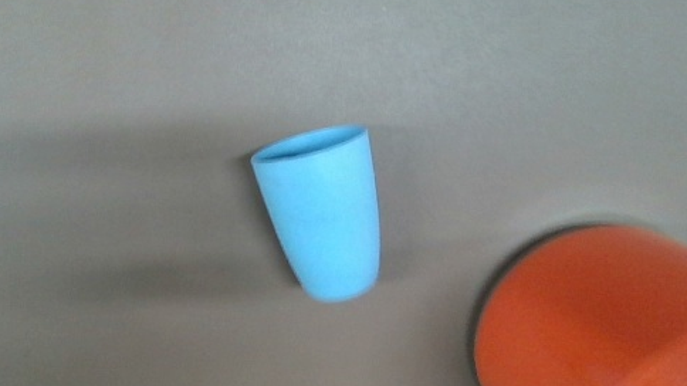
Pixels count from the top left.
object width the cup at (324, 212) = 0.070 m
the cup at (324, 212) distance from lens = 0.342 m
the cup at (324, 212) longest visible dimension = 0.119 m
